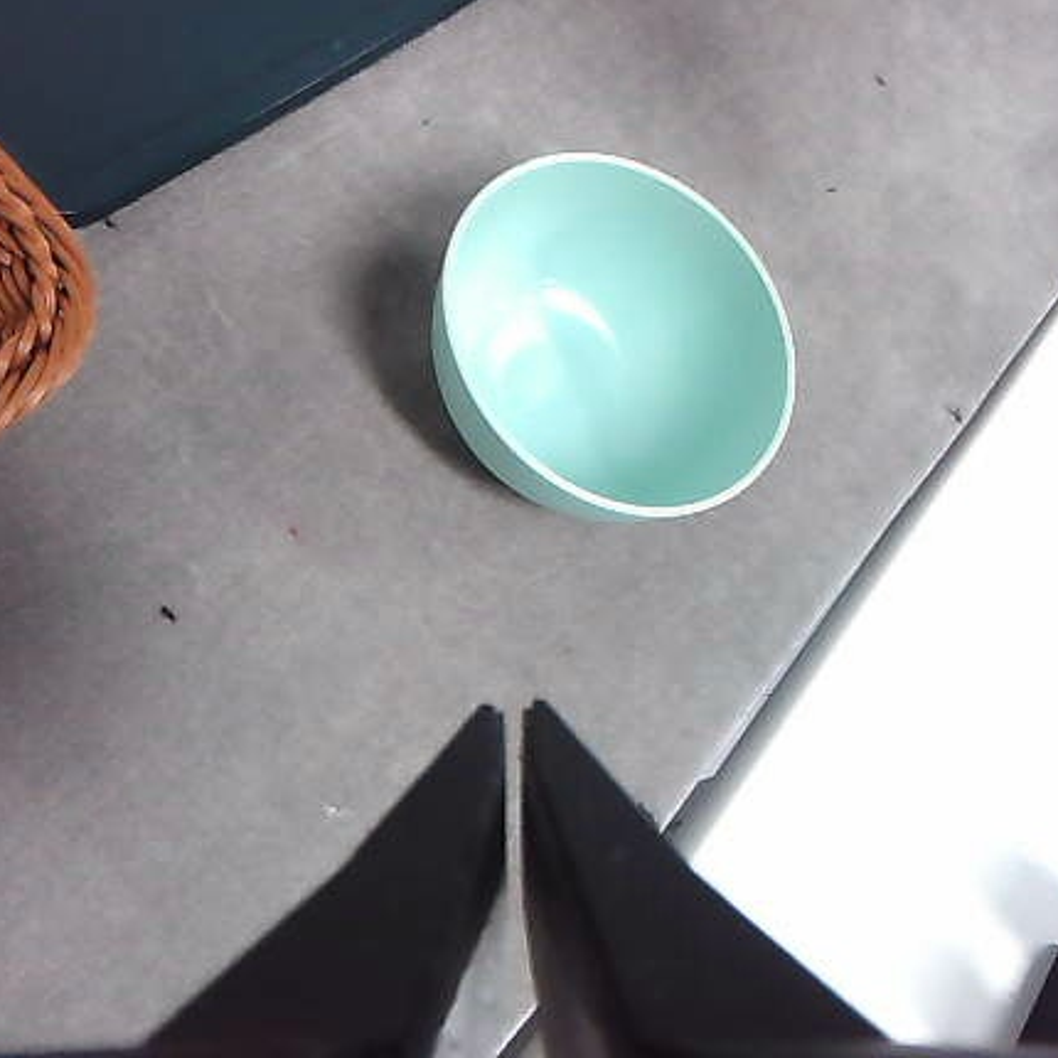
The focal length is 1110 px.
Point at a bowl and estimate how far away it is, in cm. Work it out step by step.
Position in the image: (618, 335)
Endpoints: (431, 337), (791, 337)
Size in pixels = 791 − 431 = 360 px
True size ≈ 11.8 cm
Depth = focal length × true size / size in pixels = 1110 × 11.8 / 360 = 36.4 cm
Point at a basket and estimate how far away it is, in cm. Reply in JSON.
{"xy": [33, 296], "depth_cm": 26.4}
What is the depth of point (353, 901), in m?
0.082
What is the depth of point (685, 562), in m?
0.387
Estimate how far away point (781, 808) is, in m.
0.366
